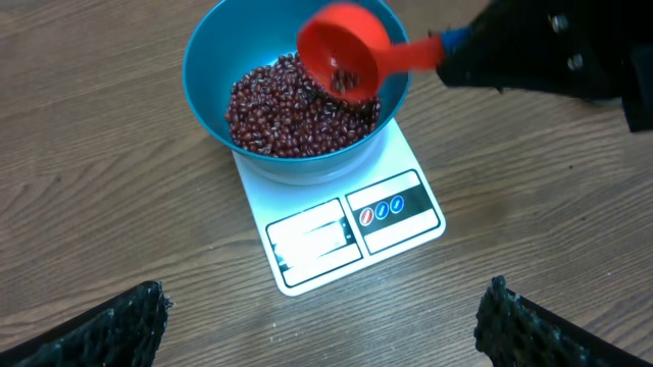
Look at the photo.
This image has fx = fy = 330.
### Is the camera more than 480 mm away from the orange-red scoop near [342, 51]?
Nope

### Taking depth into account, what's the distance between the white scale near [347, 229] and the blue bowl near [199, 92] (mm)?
160 mm

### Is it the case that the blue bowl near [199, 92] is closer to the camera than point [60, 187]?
Yep

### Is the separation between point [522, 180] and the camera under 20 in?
Yep

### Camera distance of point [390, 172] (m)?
0.295 m

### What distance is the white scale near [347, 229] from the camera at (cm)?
28.2 cm

